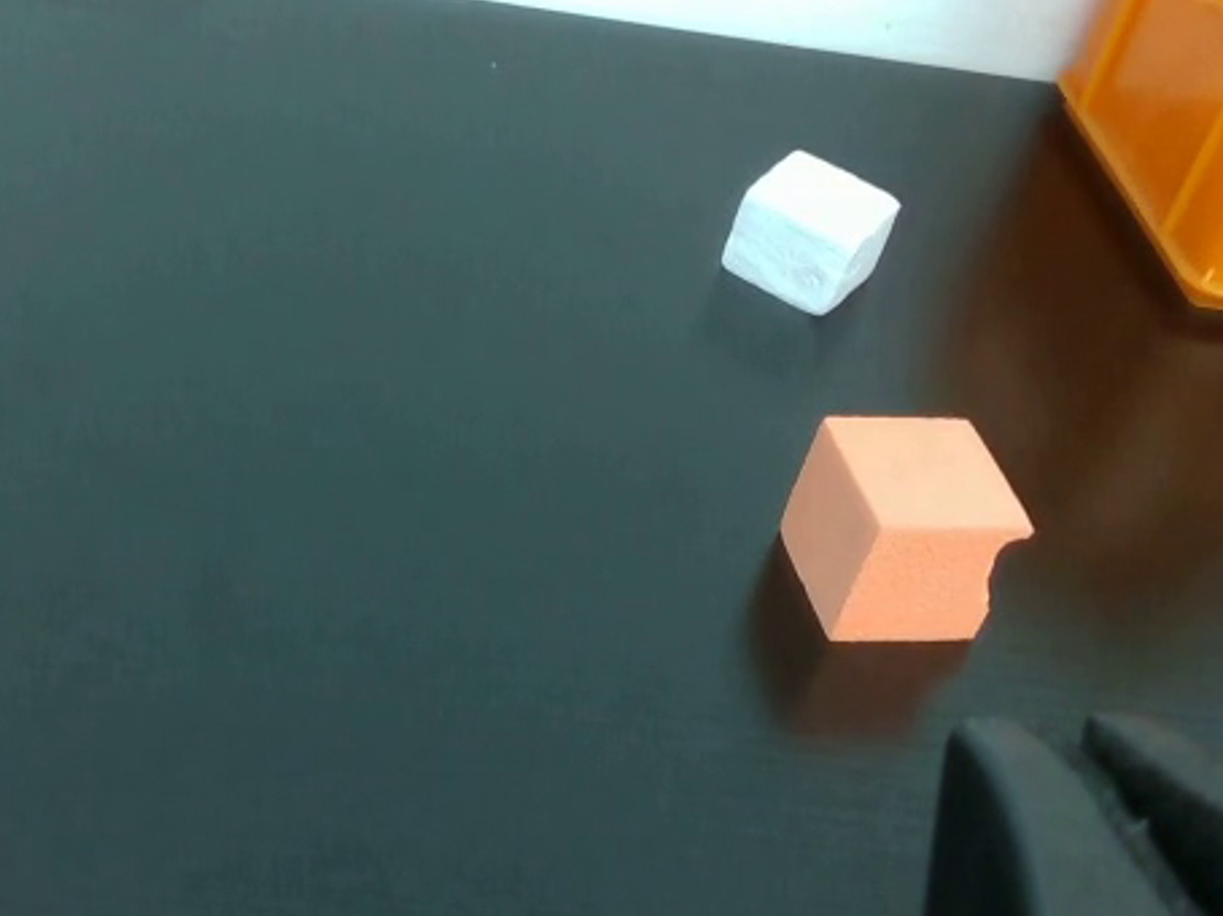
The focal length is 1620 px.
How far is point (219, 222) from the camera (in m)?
0.463
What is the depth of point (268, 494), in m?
0.378
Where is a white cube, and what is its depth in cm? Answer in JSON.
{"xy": [812, 230], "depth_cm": 46.0}
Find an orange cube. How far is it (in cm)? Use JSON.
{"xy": [898, 529], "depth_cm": 34.7}
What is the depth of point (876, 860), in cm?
32.3
